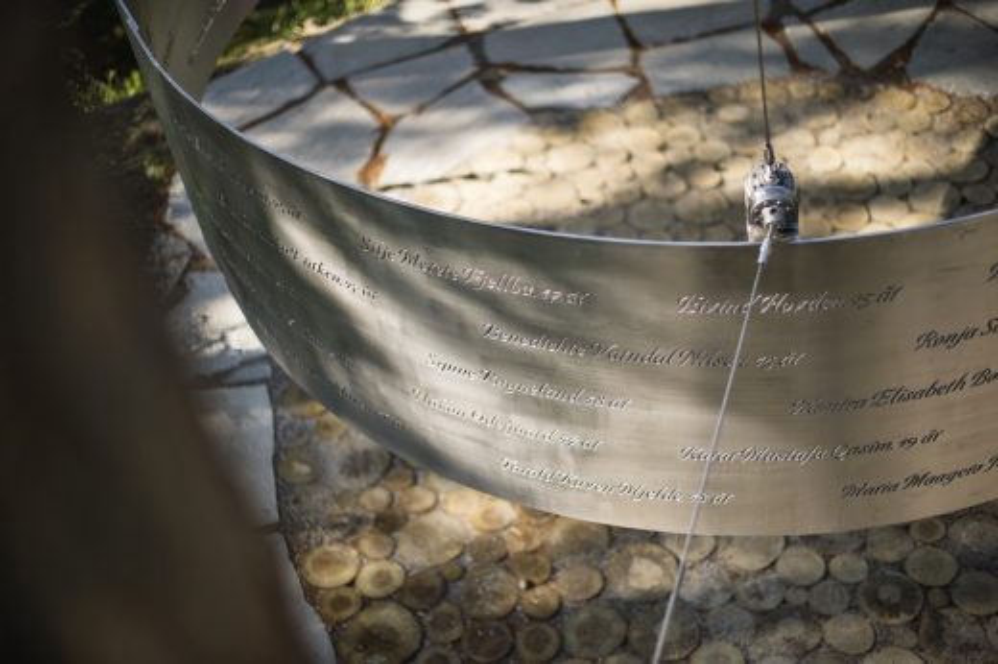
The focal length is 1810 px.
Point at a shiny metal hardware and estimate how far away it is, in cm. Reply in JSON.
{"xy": [770, 202], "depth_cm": 316.2}
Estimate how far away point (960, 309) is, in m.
2.870
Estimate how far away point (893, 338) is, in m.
2.911
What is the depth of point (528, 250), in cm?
281.1
